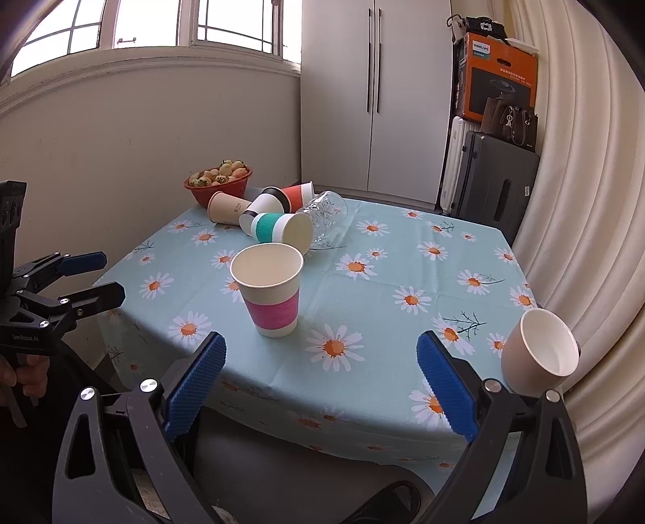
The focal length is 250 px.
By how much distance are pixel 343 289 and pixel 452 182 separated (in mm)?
1331

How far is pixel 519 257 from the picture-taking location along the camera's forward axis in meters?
0.960

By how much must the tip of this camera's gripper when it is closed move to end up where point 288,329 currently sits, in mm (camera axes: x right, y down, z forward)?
(-36, 35, 151)

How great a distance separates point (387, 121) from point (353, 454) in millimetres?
1671

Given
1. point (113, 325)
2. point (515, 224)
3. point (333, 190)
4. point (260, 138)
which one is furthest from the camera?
point (333, 190)

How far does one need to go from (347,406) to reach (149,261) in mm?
431

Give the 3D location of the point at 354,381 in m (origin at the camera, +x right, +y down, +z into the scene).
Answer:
(0.036, 0.117, 0.236)

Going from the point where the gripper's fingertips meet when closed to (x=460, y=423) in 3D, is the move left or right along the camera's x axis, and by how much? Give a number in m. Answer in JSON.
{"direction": "right", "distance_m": 0.047}

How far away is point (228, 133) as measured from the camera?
976mm

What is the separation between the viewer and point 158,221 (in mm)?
752

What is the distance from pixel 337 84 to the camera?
4.266ft

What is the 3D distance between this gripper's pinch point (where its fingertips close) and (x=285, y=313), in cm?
13.3

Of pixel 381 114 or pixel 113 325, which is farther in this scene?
pixel 381 114

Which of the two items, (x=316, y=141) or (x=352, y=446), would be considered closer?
(x=352, y=446)

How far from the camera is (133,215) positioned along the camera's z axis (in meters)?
0.637

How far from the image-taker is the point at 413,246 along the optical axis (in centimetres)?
44.2

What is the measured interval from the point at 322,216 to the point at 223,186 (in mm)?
269

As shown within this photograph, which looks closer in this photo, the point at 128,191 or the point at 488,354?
the point at 488,354

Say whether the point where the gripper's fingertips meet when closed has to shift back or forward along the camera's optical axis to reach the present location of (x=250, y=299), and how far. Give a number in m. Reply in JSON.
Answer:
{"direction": "forward", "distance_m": 0.105}

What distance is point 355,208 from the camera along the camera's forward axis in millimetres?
570

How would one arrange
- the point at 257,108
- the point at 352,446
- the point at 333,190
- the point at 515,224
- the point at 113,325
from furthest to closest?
the point at 333,190 → the point at 257,108 → the point at 515,224 → the point at 113,325 → the point at 352,446

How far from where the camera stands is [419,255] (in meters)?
0.416

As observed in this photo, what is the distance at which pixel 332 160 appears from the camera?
1647 mm

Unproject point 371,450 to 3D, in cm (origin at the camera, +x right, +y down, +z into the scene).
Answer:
(7.2, 24.9, 26.6)

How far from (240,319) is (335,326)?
121 mm

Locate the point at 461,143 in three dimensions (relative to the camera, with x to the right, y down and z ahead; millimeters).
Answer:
(806, -707, 1107)

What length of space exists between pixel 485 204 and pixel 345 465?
1215mm
